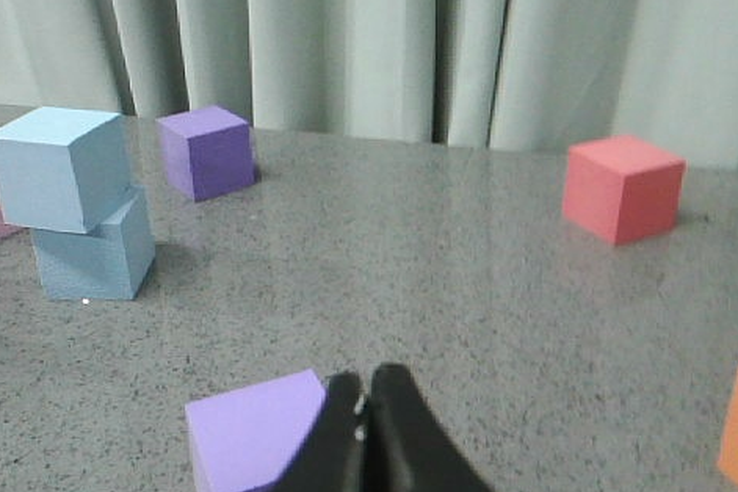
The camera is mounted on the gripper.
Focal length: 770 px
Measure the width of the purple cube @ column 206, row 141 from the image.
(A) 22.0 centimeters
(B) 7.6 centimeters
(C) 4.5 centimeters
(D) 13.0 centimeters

(B) 7.6 centimeters

